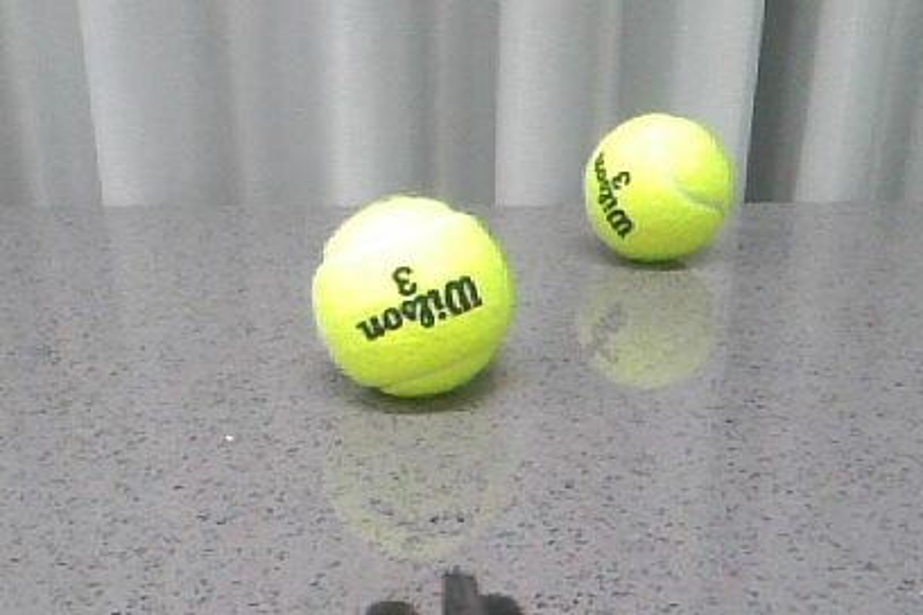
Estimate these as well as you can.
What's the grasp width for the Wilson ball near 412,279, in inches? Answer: about 2.6 inches
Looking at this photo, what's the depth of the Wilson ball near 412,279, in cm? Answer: about 36.4 centimeters
